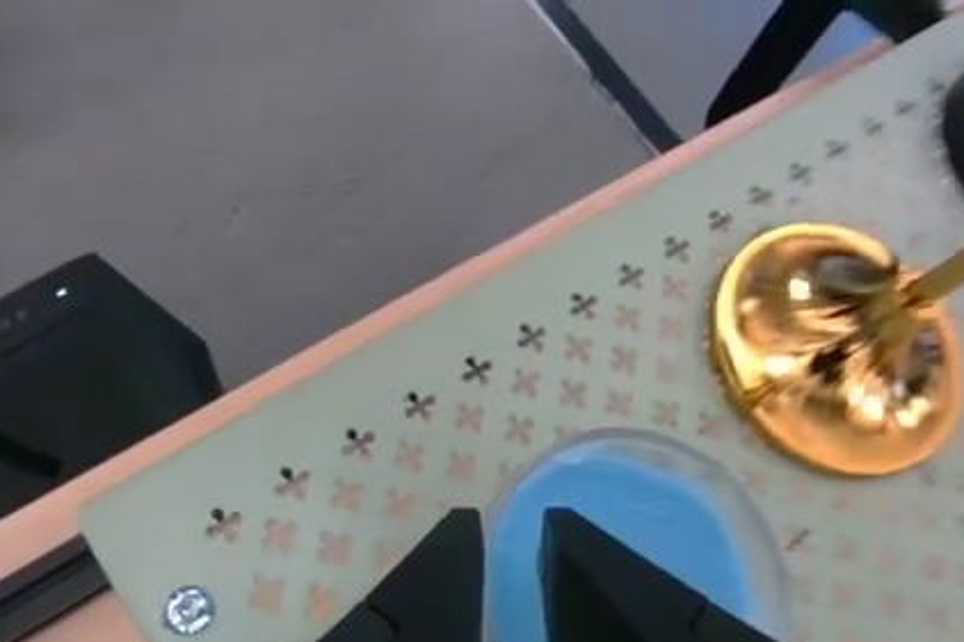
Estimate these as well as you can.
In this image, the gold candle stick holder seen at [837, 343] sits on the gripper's right.
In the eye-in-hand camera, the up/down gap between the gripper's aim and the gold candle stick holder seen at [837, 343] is 1.3 centimetres up.
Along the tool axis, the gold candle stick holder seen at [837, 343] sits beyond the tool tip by 7.4 centimetres.
